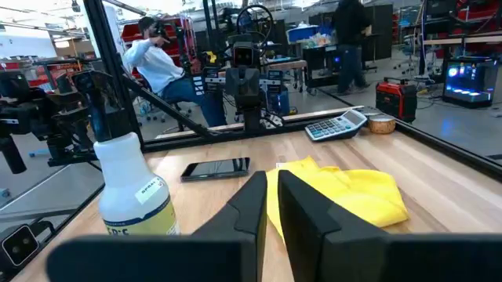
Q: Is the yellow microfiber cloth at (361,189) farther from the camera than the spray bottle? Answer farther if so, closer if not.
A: farther
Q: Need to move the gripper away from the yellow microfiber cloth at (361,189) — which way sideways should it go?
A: left
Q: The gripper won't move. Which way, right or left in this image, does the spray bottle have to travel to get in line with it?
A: right
